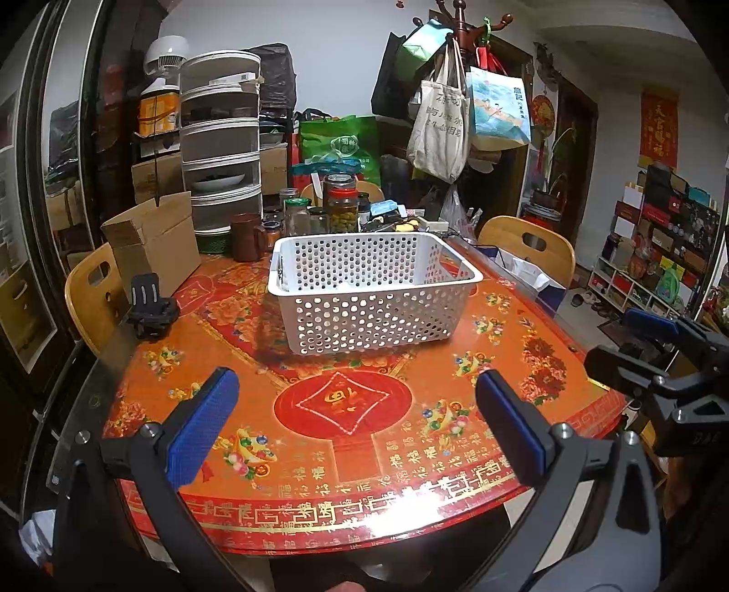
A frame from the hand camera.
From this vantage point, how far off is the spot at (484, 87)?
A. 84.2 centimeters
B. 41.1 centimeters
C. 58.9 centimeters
A
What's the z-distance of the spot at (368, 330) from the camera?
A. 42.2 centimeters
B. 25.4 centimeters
A
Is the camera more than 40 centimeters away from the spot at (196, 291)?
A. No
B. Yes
B
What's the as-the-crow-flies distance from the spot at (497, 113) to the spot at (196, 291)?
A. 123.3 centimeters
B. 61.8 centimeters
A
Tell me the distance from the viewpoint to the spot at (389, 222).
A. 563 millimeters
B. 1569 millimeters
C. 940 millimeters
C
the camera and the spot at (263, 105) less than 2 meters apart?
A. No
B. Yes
B
